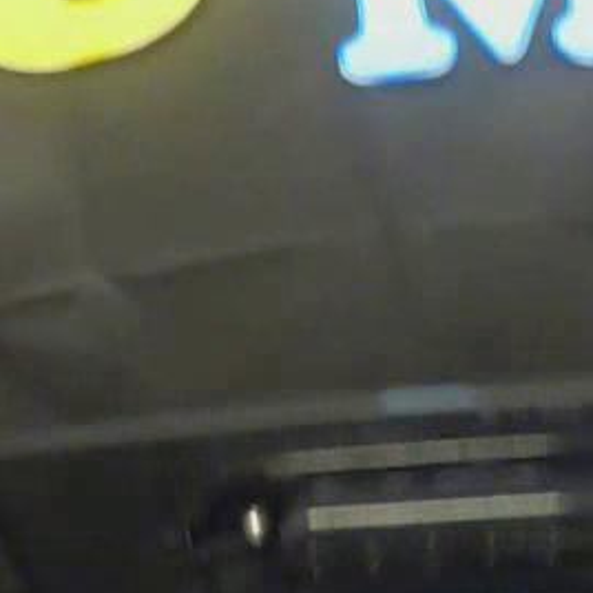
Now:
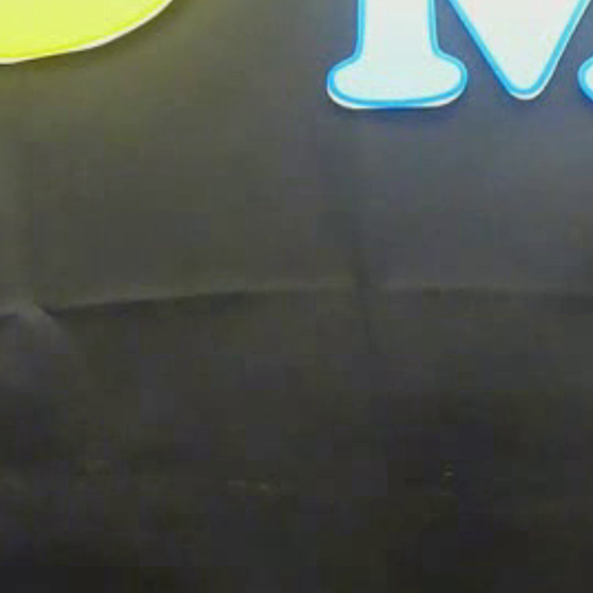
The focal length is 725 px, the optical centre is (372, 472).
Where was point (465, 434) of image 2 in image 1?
[494, 356]
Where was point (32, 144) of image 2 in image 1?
[82, 136]
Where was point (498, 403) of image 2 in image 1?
[520, 326]
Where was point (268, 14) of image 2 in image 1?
[277, 7]
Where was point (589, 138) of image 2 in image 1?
[570, 89]
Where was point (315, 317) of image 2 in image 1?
[350, 263]
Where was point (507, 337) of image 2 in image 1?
[520, 266]
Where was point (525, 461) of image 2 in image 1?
[550, 377]
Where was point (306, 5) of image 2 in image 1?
out of view
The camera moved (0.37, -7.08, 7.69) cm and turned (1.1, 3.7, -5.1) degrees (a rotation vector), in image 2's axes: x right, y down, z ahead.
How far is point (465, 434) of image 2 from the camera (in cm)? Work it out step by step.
Same point in image 1: (494, 356)
Lens distortion: too large to triangulate
Estimated depth ≈ 64.1 cm
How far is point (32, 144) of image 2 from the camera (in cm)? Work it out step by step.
Same point in image 1: (82, 136)
Lens distortion: too large to triangulate
Estimated depth ≈ 52.8 cm
